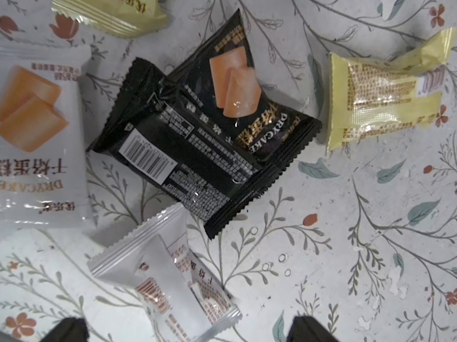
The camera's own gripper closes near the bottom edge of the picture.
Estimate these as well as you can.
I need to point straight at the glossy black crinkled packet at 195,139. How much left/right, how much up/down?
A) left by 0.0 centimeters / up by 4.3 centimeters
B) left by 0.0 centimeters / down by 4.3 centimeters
A)
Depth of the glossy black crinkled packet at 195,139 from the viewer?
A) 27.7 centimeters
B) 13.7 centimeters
B)
